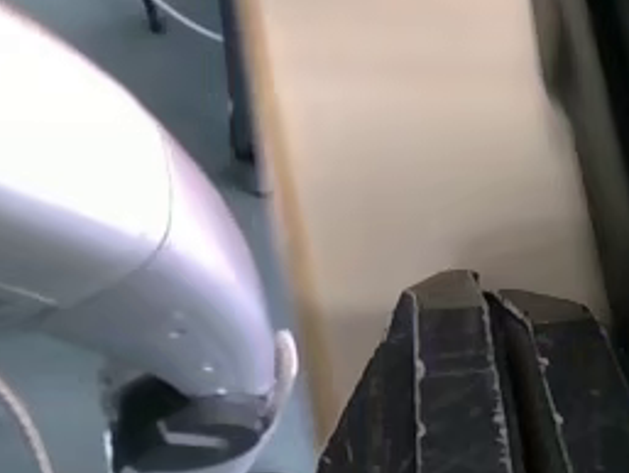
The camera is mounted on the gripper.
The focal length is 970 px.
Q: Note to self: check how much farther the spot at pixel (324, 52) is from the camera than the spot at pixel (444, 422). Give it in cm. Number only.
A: 7.5
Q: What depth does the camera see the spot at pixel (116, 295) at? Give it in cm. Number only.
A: 39.4
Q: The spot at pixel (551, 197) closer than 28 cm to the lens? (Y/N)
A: Y
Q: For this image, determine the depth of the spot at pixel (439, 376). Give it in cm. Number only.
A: 7.1
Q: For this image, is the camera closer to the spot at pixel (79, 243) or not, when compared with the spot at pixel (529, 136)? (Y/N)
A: N
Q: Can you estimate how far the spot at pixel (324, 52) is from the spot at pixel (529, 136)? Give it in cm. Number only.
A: 3.3
